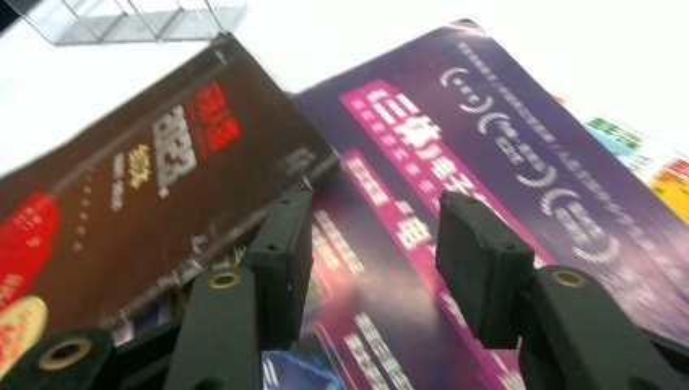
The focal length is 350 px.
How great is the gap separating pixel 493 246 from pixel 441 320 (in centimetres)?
5.7

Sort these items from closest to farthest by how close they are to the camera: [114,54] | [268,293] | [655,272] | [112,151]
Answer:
[268,293] → [655,272] → [112,151] → [114,54]

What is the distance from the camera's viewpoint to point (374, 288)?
0.129 m

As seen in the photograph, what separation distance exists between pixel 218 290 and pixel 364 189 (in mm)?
95

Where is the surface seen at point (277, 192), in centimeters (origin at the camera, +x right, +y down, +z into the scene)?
(-2.7, -0.1, 14.1)

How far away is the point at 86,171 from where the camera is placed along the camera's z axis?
22.6 centimetres

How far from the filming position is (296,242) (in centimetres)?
7.7

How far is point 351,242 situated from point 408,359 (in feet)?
0.153

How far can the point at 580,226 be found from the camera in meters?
0.124

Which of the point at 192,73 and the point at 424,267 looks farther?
the point at 192,73

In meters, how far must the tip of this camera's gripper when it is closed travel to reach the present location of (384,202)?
0.034

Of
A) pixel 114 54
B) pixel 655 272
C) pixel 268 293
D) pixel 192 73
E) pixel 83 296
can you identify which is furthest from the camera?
pixel 114 54

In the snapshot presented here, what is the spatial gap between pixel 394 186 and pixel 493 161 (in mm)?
41

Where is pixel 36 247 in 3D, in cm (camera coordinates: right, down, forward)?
(-16.8, 2.8, 19.2)

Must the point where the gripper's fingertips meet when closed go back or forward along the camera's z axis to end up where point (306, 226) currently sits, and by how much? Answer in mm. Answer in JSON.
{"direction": "back", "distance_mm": 23}

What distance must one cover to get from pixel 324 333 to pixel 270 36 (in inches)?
9.82

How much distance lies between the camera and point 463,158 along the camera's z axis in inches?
5.80

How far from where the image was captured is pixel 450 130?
6.10 inches

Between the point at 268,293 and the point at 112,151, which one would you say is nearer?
the point at 268,293

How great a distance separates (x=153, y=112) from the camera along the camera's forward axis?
0.239 m

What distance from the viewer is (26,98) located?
1.094 feet

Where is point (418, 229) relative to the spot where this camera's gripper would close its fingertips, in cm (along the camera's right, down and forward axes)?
(2.0, 0.7, 2.4)

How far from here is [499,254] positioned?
0.069m

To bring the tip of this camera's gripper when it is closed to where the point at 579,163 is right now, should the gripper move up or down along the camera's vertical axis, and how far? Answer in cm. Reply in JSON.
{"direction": "up", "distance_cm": 1.9}

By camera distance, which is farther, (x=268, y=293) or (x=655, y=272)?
(x=655, y=272)

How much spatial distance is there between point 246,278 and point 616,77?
8.73 inches

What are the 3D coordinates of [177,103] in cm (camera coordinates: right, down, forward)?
(-10.9, -6.1, 23.2)
